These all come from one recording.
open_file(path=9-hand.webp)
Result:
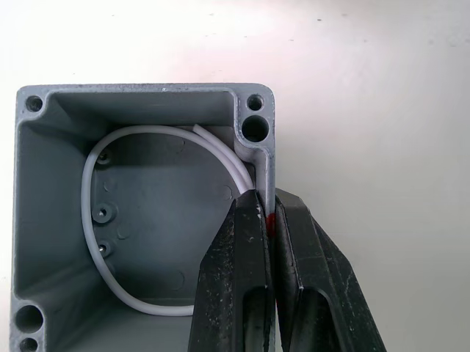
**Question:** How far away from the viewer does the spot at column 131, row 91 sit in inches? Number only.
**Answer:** 2.9

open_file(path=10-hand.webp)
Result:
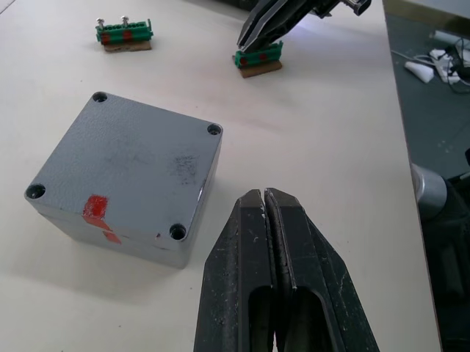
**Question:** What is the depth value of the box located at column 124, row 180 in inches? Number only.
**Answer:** 5.4

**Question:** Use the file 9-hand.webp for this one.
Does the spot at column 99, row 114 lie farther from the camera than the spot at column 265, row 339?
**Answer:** yes

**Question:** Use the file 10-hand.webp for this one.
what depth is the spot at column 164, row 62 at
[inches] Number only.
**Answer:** 10.5

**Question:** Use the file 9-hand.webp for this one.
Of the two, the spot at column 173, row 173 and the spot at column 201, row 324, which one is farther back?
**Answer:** spot at column 173, row 173

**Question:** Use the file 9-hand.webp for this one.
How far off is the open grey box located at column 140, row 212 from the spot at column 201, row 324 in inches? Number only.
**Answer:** 2.7

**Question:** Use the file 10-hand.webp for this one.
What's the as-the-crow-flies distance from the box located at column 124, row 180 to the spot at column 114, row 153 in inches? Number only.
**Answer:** 0.7

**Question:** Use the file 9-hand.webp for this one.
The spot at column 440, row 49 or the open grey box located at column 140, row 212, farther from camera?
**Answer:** spot at column 440, row 49

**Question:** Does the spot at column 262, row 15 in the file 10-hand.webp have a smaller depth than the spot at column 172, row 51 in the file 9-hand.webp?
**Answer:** no

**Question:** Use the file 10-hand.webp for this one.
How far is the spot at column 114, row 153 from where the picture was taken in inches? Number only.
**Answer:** 5.7

